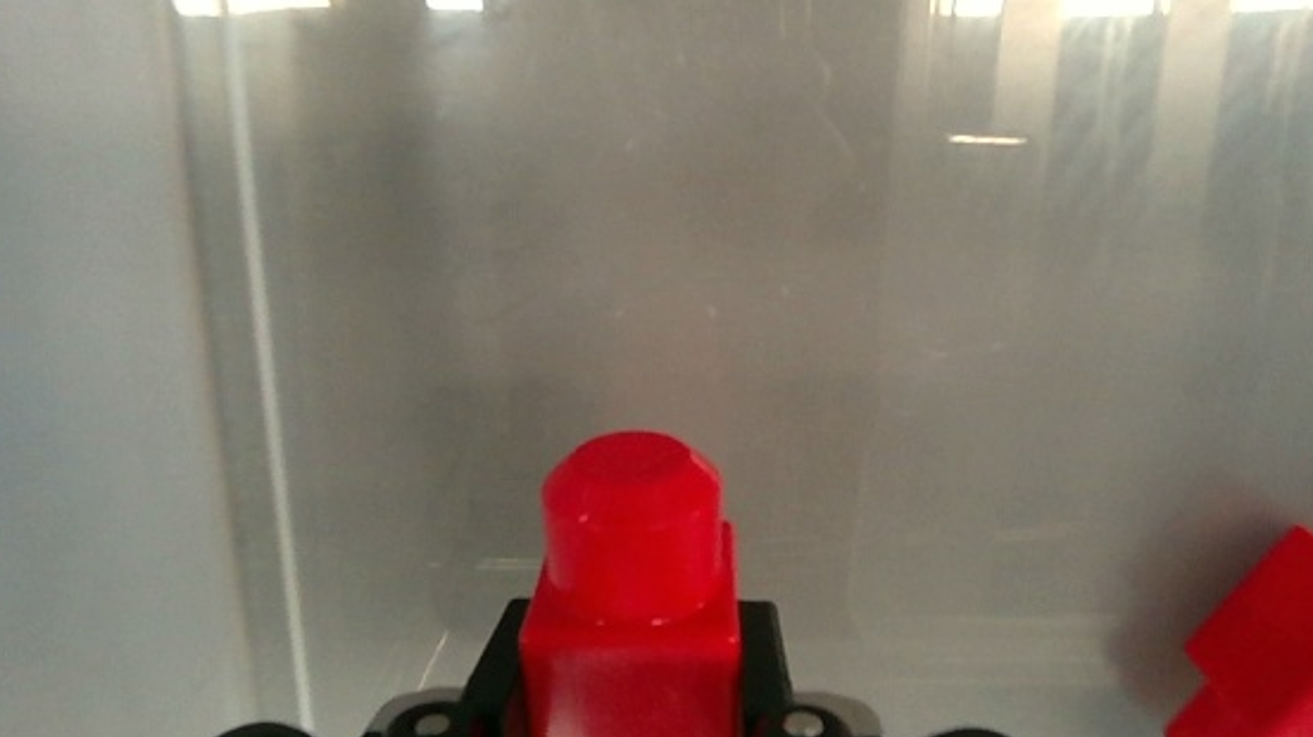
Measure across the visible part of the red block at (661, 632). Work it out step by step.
Physical size ≈ 3.1 cm
Edge pixels: (522, 632), (738, 632)
Size in pixels = 738 − 522 = 216 px
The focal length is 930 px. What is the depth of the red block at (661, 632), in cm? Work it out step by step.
Depth = focal length × physical size / size in pixels = 930 × 3.1 / 216 = 13.3 cm
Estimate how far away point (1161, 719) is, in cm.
20.5
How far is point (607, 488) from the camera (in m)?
0.136
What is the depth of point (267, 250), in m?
0.182
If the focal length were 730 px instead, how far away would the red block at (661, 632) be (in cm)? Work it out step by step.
Depth = focal length × physical size / size in pixels = 730 × 3.1 / 216 = 10.5 cm
